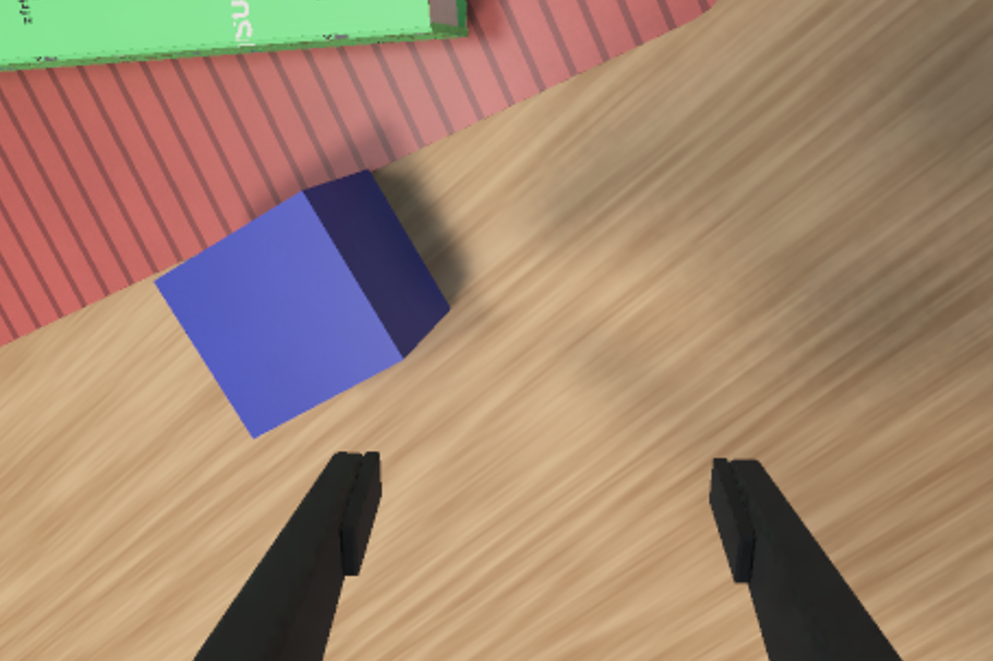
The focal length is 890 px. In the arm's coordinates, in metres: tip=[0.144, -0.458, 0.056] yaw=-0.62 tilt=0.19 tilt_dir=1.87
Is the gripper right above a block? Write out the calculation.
Block: pixel (306, 299)
Spot straight below the gripper: (594, 325)
Offset right in the picture ≈ -0.058 m
Offset up in the picture ≈ 0.014 m
Picture right, in the arm's axes = (cos(yaw), sin(yaw)) = (cos(-0.62), sin(-0.62)) = (0.814, -0.581)
Picture up, in the arm's axes = (-sin(yaw), cos(yaw)) = (0.581, 0.814)
Move = offset right × picture right + offset up × picture up = -0.058 × (0.814, -0.581) + 0.014 × (0.581, 0.814) = (-0.039, 0.045) m
Goal = tip + move = (0.144, -0.458) + (-0.039, 0.045) = (0.105, -0.413) m
Distance to move = √((-0.039)² + 0.045²) = 0.060 m
Lined up (within 0.02 m)? 0.060 ≥ 0.02, so no
